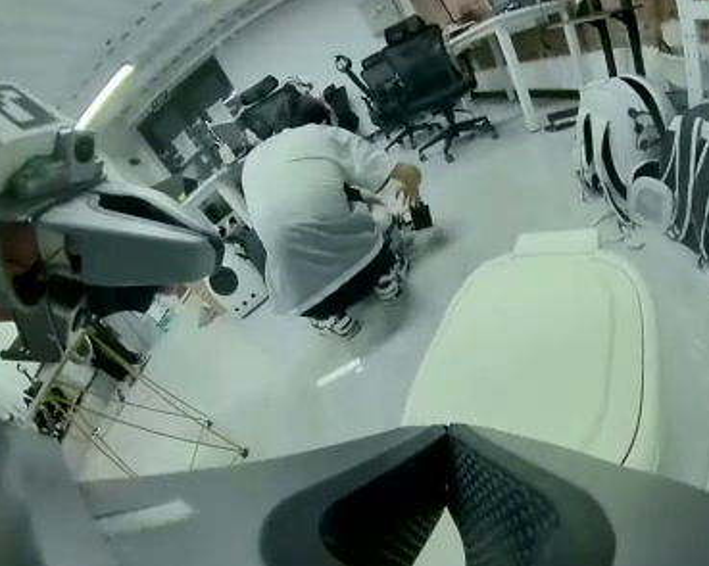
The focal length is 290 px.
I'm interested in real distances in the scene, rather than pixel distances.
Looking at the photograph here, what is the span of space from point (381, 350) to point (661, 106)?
1.152m

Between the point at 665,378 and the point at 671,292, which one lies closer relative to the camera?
the point at 665,378

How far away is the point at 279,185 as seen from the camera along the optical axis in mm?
798

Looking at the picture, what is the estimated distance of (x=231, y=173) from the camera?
2007mm

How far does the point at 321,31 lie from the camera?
370.9 cm

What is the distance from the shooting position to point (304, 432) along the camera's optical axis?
3.013ft

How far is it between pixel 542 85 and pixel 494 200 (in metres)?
1.799

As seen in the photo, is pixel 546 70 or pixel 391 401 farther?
pixel 546 70

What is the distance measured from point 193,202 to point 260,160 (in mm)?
1263

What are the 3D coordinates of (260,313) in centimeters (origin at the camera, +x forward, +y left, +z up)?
(184.5, 58.5, -18.6)

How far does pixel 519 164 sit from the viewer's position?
1.303 m

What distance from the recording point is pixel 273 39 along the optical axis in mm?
3804

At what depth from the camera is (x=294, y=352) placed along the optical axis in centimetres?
128.1

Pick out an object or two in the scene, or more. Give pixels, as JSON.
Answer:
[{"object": "lid", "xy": [540, 344]}]

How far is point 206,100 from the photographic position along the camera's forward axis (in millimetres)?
4439

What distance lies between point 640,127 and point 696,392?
0.704 m

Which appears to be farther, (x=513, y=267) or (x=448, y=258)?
(x=448, y=258)

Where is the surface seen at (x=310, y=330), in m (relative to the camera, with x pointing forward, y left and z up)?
(1.329, 0.201, -0.213)
